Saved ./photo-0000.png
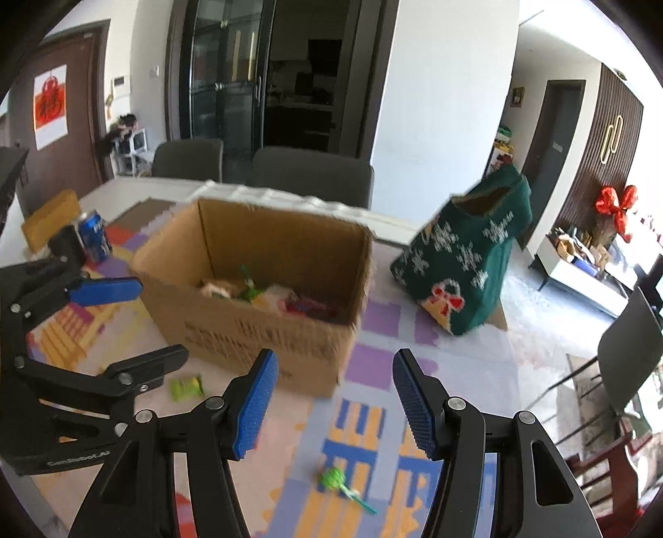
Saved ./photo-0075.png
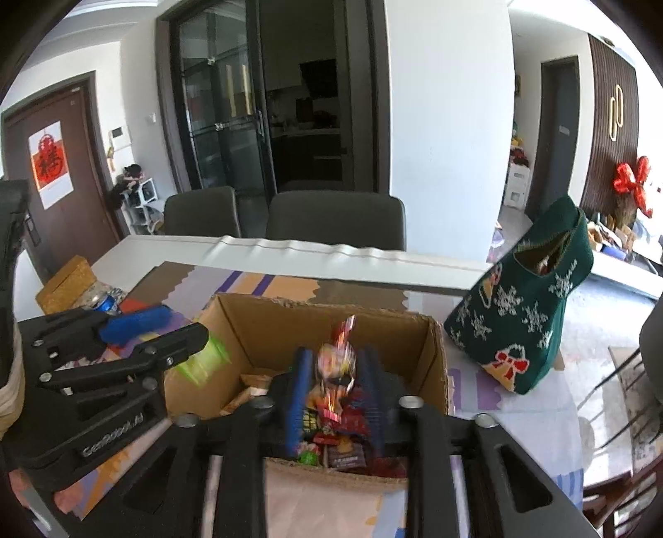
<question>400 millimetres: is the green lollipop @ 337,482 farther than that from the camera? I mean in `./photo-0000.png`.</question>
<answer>no</answer>
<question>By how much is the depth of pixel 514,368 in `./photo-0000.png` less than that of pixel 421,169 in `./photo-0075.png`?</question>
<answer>775 millimetres</answer>
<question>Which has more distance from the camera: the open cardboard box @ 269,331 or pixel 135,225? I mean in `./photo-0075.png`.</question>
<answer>pixel 135,225</answer>
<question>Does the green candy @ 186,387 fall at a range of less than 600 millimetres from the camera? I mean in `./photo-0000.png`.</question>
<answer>yes</answer>
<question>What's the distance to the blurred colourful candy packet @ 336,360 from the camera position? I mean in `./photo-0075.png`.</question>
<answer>115 millimetres</answer>
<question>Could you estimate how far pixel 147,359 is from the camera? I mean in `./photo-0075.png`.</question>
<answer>92 millimetres</answer>
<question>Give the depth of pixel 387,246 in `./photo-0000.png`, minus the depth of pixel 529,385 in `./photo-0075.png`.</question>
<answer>280 millimetres</answer>
